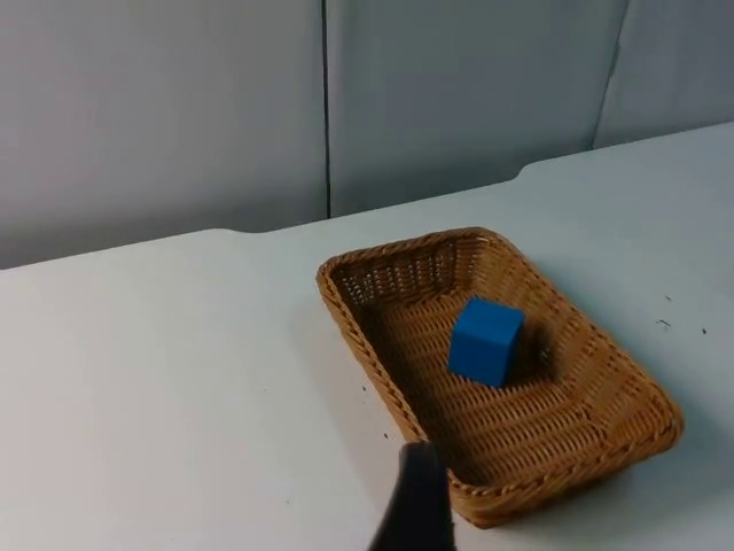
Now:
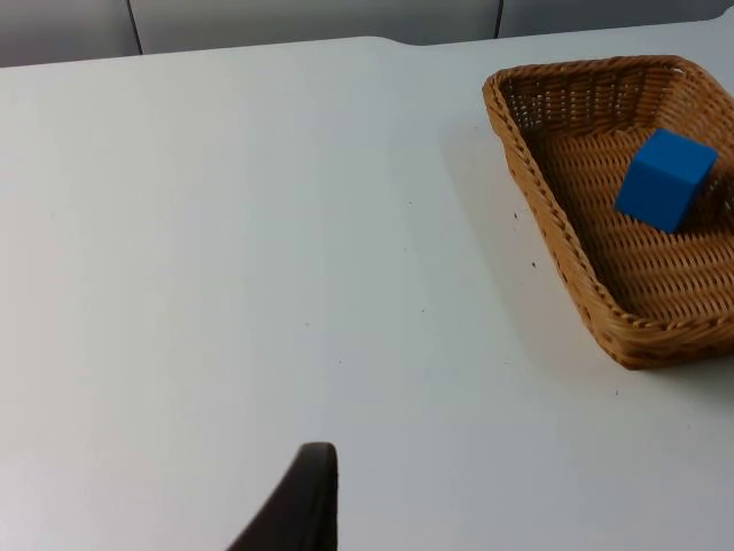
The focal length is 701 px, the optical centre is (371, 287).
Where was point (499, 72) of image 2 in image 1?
[329, 261]
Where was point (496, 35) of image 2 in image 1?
[328, 212]
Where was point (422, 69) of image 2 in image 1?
[263, 256]
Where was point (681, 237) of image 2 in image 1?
[509, 389]
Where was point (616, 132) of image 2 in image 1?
[441, 297]
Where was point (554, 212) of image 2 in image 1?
[391, 392]
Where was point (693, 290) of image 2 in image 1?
[526, 441]
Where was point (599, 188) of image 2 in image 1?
[433, 353]
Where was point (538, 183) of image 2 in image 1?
[374, 363]
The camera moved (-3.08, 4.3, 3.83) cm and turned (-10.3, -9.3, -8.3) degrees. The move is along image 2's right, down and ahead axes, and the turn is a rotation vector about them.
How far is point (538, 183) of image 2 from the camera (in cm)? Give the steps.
Match in image 1: (374, 363)
Lens distortion: small
Without the rotation = (374, 363) rotated by (10.3, 9.3, 8.3) degrees = (487, 245)
Parallax in y = 245 - 183 = 62 px
Pixels from centre = 245 - 287 = -42 px
Depth = (focal length * move down - pixels from centre * move ahead) / parallax = (701 * 4.3 - (-42) * 3.83) / 62 = (3014.3 - (-160.86)) / 62 = 3175.16 / 62 = 51.2 cm
